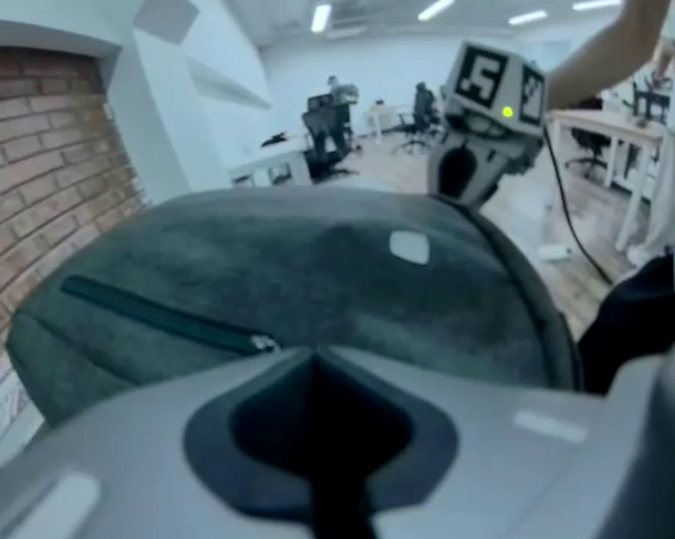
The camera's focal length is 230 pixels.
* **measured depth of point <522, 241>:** 50.6 inches
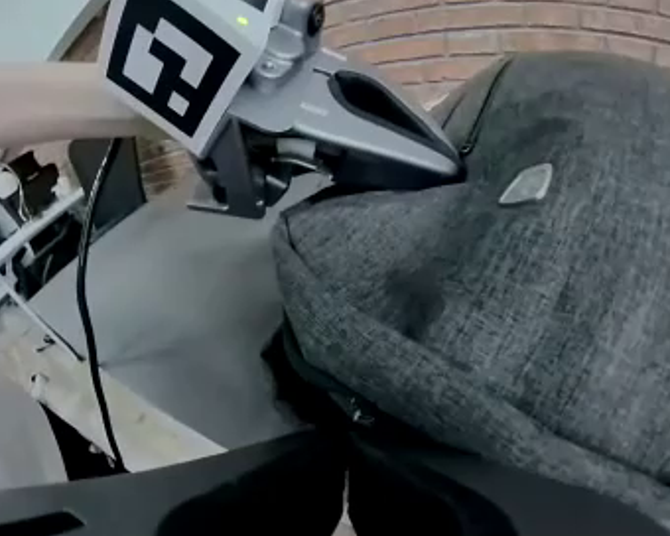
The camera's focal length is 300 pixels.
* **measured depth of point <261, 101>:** 4.7 inches
